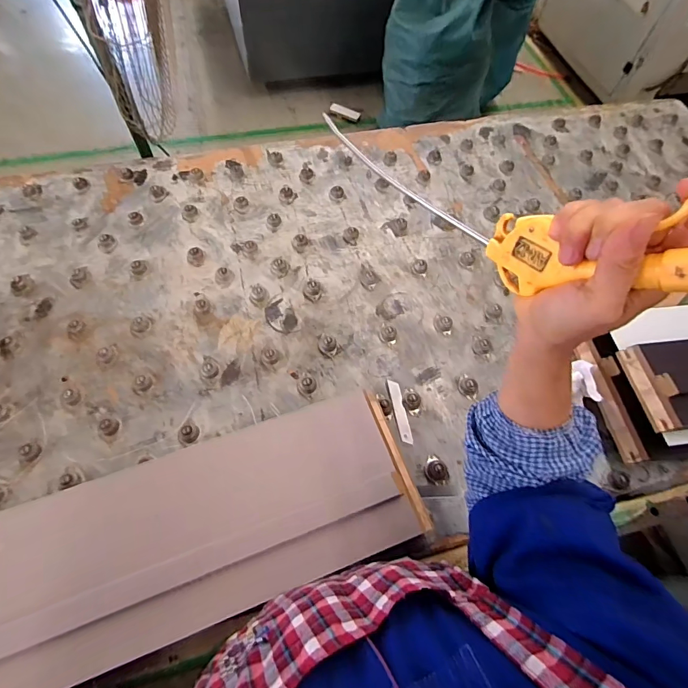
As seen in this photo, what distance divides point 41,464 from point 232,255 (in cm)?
44.5

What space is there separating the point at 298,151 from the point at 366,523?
2.563 feet

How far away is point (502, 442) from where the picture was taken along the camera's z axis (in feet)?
1.154

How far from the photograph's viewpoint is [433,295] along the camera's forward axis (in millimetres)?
745

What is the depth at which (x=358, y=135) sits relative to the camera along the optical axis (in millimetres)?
970

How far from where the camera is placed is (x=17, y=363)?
0.639 metres

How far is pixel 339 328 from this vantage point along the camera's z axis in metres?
0.704

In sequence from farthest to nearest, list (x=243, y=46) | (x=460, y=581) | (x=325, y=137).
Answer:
(x=243, y=46)
(x=325, y=137)
(x=460, y=581)

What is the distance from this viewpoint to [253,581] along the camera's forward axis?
0.528m

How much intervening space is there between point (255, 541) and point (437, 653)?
0.345 m

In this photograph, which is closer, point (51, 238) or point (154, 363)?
point (154, 363)

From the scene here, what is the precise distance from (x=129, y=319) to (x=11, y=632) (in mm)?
434

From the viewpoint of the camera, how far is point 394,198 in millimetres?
872

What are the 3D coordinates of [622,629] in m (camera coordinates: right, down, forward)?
(0.156, 0.160, 0.228)

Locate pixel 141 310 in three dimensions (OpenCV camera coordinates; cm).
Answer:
(-34.9, -5.8, 70.1)

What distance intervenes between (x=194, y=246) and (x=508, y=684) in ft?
2.500

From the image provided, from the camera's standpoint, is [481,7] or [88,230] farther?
[481,7]

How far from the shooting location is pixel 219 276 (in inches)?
29.17

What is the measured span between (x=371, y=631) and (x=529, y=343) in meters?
0.230

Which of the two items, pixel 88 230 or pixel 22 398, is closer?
pixel 22 398

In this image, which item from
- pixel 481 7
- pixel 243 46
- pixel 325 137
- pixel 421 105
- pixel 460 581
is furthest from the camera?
pixel 243 46

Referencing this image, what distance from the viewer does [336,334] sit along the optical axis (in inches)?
27.43

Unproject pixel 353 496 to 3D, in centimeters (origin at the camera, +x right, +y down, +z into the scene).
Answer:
(1.3, 20.6, 55.1)
